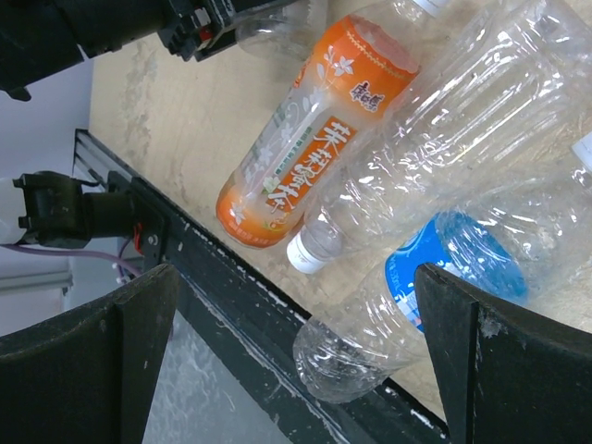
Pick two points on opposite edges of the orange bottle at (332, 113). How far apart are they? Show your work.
Physical size: about 5.1 cm
Opposite edges: (294, 82), (357, 133)
Apparent size = sqrt((357 - 294)^2 + (133 - 82)^2) = 81 px
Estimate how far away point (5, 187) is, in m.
0.436
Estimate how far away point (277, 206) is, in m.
0.288
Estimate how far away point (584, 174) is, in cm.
16.1
